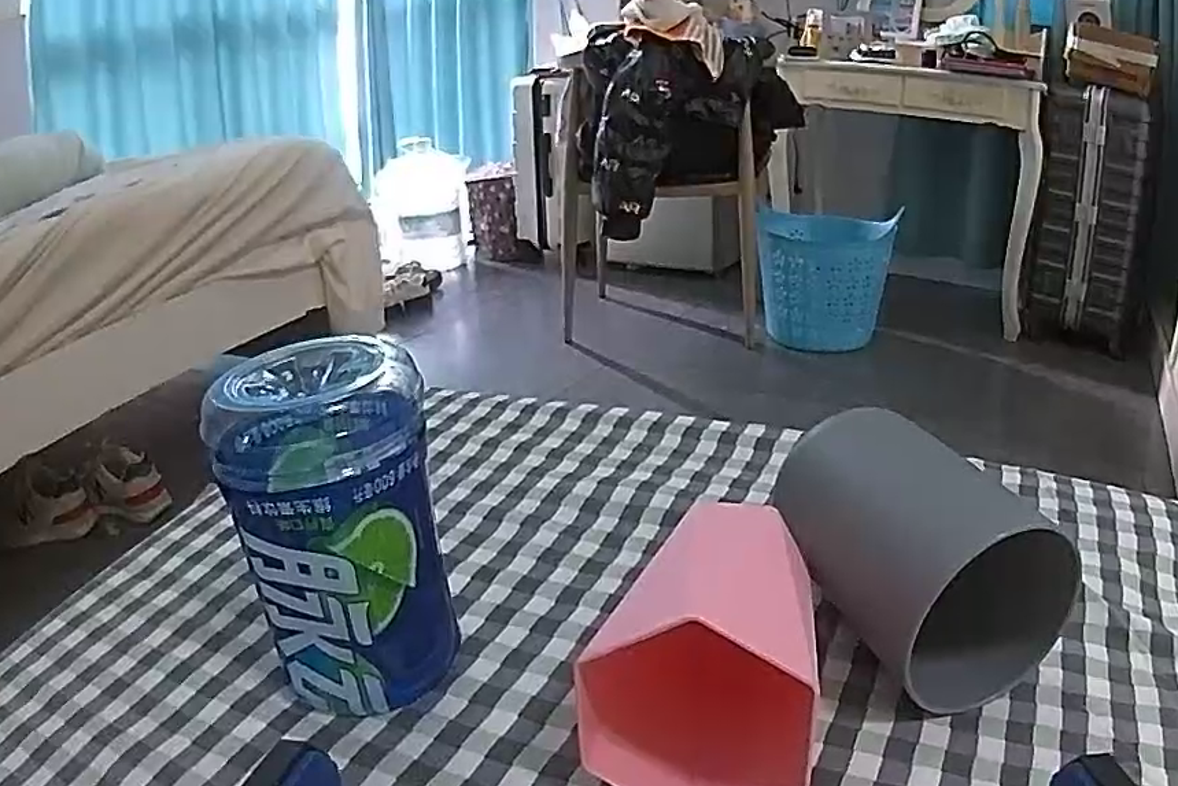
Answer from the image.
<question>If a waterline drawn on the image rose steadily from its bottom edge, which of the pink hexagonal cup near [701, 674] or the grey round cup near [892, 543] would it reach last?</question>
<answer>The grey round cup</answer>
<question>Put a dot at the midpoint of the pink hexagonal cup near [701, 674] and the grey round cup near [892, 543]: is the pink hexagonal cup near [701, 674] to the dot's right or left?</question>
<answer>Left</answer>
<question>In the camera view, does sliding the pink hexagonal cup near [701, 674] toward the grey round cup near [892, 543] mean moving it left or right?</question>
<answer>Right</answer>
